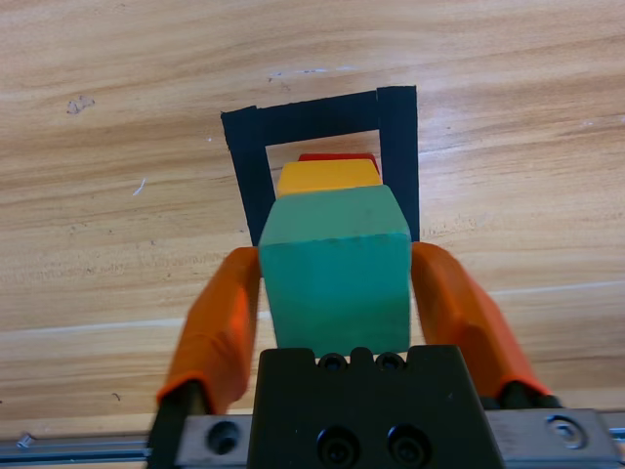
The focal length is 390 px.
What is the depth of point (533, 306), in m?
0.25
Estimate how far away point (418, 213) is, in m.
0.22
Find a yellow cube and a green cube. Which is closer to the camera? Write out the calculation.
Yellow cube: at (303, 176), depth ~ 15.6 cm
Green cube: at (335, 246), depth ~ 10.6 cm
Compare the depths: 10.6 < 15.6
Answer: green cube
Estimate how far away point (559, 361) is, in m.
0.26
